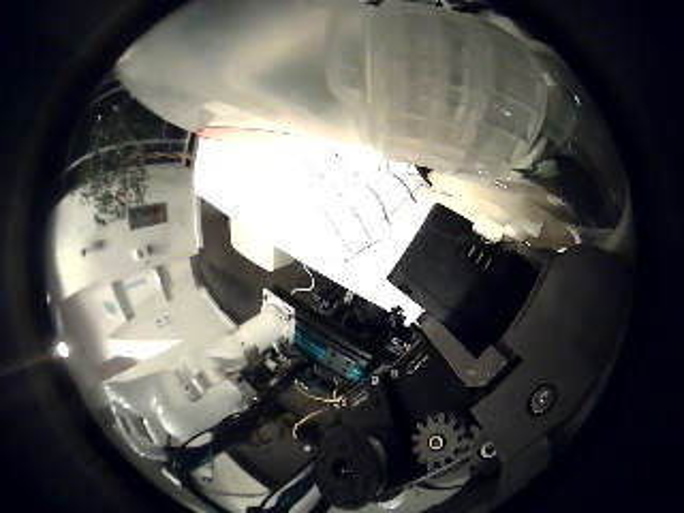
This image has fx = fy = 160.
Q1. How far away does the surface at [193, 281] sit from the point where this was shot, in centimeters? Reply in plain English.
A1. The distance between the lens and the surface at [193, 281] is 231.3cm.

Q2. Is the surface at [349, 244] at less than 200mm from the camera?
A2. Nope.

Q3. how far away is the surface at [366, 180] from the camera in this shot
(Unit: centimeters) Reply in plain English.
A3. From the viewpoint of this photo, the surface at [366, 180] is 31.7cm away.

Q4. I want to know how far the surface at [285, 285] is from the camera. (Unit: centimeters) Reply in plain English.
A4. The surface at [285, 285] sits 140.5cm from the camera.

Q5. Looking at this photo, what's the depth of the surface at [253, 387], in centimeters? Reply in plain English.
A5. The camera is separated from the surface at [253, 387] by 41.7cm.

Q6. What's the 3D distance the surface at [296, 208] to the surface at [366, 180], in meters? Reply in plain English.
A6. Measured point to point, the surface at [296, 208] and the surface at [366, 180] are 0.207m apart.

